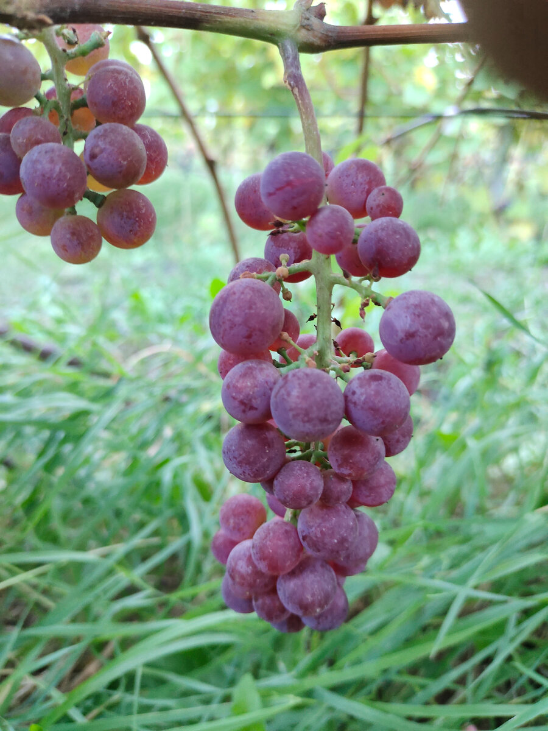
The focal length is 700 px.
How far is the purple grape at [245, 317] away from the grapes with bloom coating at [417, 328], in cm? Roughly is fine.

About 4 centimetres.

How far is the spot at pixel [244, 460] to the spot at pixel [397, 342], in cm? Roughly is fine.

About 5 centimetres.

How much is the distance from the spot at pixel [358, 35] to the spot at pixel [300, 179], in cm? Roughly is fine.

About 5 centimetres.

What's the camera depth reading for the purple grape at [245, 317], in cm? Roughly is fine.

About 15 centimetres.

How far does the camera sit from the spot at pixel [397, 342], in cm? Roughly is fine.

About 15 centimetres.

